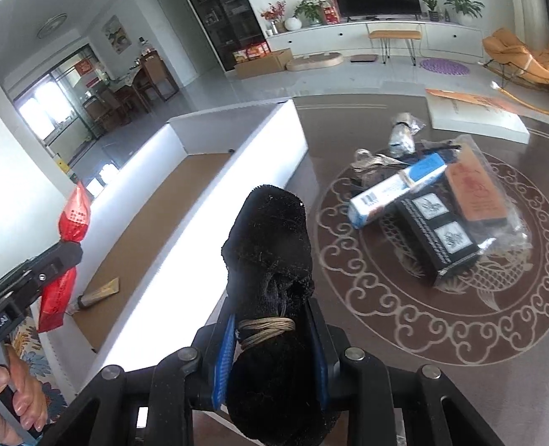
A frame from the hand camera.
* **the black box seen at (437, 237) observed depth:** 8.1 inches
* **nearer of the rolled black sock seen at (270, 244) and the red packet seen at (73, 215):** The rolled black sock
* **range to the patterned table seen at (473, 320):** 6.8 inches
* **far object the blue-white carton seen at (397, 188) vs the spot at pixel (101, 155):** The spot at pixel (101, 155)
